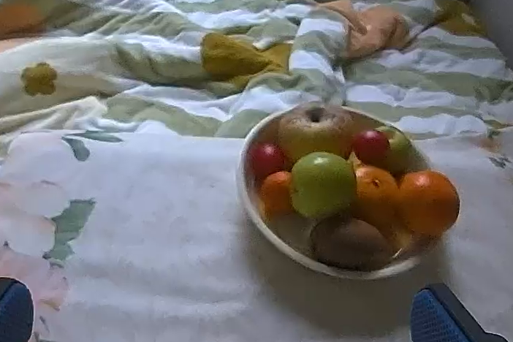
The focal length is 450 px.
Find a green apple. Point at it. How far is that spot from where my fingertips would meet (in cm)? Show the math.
Where the fingertips would meet: at (223, 272), depth ≈ 13.1 cm
Green apple: at (324, 185), depth ≈ 33.7 cm
Forward = object depth − fingertip depth = 33.7 − 13.1 = 20.6 cm
Right of the fingertips ≈ 7.6 cm
Down from the fingertips ≈ -1.2 cm
Total distance = √(forward² + right² + down²) = √(20.6² + 7.6² + (-1.2)²) = 22.0 cm
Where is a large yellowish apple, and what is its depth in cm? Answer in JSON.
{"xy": [315, 130], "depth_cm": 38.8}
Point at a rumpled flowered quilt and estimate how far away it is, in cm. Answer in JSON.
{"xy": [52, 59], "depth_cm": 75.6}
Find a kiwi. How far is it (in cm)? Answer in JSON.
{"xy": [353, 243], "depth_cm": 32.9}
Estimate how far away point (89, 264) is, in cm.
35.0
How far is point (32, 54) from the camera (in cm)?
75.7
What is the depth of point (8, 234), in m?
0.359
